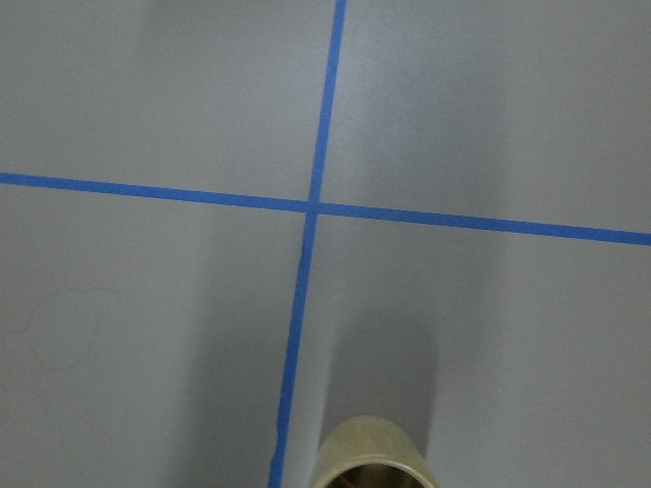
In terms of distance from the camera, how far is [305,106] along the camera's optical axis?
424 mm

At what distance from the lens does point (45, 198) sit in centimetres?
42.3

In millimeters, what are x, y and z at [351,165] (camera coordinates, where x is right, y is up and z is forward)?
(21, 67, 410)

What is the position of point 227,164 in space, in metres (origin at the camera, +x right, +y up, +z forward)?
(-0.088, 0.070, 0.418)

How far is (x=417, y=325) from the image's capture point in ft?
1.24

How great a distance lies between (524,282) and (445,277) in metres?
0.06

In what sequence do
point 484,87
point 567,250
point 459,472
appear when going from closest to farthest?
point 459,472, point 567,250, point 484,87

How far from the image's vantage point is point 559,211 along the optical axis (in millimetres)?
390

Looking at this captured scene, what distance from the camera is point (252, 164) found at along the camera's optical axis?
1.365 feet

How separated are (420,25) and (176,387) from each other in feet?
1.26

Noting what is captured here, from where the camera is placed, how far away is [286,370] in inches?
14.91

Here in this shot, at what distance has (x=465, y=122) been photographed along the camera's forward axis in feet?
1.35

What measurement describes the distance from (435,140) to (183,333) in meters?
0.27

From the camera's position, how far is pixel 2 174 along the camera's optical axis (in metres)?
0.43

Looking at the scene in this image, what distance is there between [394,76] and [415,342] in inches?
9.22

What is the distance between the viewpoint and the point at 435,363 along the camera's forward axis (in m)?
0.37

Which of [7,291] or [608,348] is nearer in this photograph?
[608,348]

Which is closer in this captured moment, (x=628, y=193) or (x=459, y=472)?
(x=459, y=472)

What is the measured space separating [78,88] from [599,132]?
1.546ft

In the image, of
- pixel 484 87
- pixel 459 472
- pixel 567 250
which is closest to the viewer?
pixel 459 472

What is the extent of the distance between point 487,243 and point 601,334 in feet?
0.37

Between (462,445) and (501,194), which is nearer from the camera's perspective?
(462,445)

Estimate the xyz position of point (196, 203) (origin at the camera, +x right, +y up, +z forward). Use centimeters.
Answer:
(-11.4, 3.4, 41.2)
